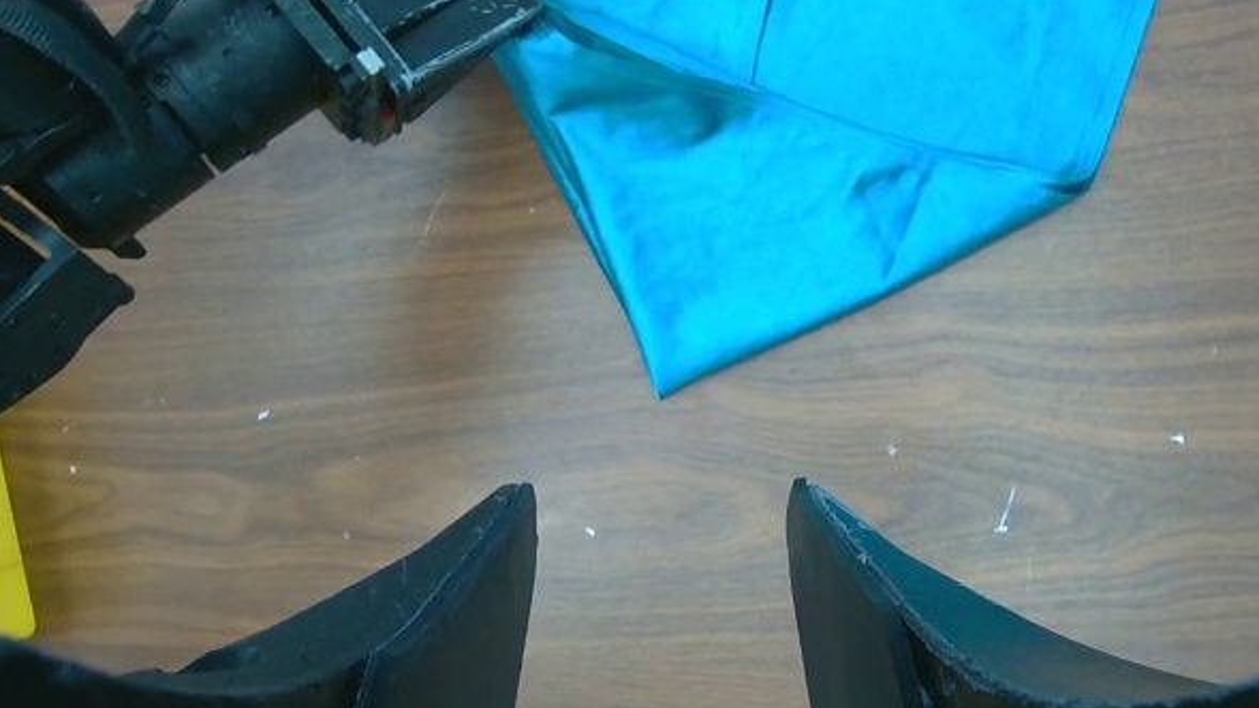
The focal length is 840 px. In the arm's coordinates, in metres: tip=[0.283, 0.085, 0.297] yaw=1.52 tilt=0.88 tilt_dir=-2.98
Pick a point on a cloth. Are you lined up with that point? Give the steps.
Cloth: at (800, 86)
Where the gripper would land, going straight down: (804, 422)
Offset right in the image: about -0.001 m
Offset up in the image: about 0.166 m
Image right, in the arm's axes = (cos(yaw), sin(yaw)) = (cos(1.52), sin(1.52)) = (0.051, 0.999)
Image up, in the arm's axes = (-sin(yaw), cos(yaw)) = (-0.999, 0.051)
Move = offset right * image right + offset up * image up = -0.001 * (0.051, 0.999) + 0.166 * (-0.999, 0.051) = (-0.166, 0.007) m
Target = tip + move = (0.283, 0.085) + (-0.166, 0.007) = (0.117, 0.092) m
Distance to move = sqrt((-0.166)^2 + 0.007^2) = 0.166 m
Lined up (within 0.02 m)? 0.166 >= 0.02, so no
